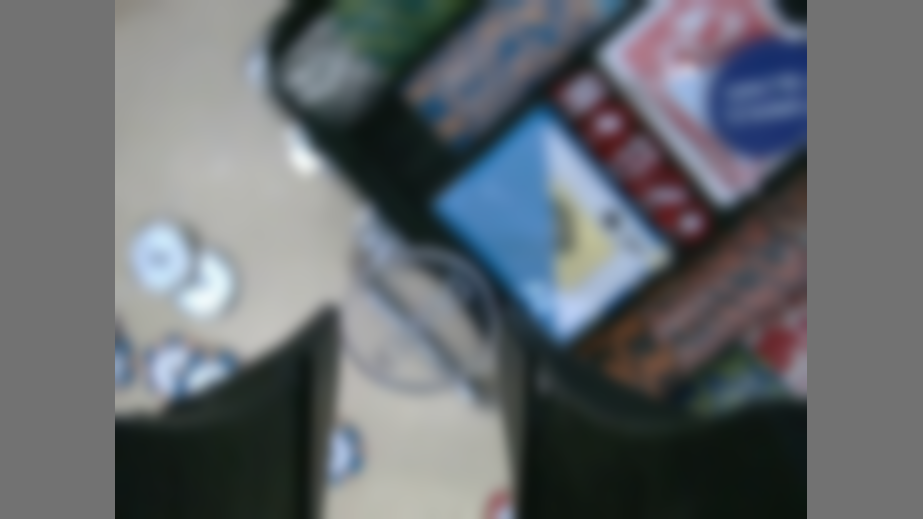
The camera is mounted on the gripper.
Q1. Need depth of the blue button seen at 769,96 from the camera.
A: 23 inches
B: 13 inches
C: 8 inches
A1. C

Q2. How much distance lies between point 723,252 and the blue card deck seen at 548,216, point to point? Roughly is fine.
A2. 3 inches

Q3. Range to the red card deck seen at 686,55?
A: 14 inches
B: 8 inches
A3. B

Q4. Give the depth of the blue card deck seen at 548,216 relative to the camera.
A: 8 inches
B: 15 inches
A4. A

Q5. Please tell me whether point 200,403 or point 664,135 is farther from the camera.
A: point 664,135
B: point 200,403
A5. A

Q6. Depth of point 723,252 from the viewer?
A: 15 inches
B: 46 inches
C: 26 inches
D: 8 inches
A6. D

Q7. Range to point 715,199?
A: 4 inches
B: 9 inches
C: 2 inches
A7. B

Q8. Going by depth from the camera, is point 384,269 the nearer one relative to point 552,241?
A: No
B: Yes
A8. B

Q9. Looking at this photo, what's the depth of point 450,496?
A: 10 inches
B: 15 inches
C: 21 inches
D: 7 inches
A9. A

